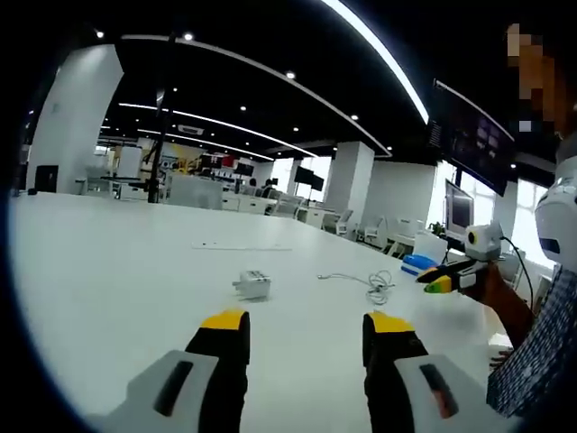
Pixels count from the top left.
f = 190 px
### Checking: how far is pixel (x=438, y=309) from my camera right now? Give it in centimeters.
31.1

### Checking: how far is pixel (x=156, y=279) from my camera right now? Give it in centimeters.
23.2

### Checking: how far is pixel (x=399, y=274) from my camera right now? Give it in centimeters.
53.7

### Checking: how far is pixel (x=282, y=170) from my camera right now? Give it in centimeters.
566.0

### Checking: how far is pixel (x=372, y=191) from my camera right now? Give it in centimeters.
526.4

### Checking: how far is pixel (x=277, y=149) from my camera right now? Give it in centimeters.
568.2

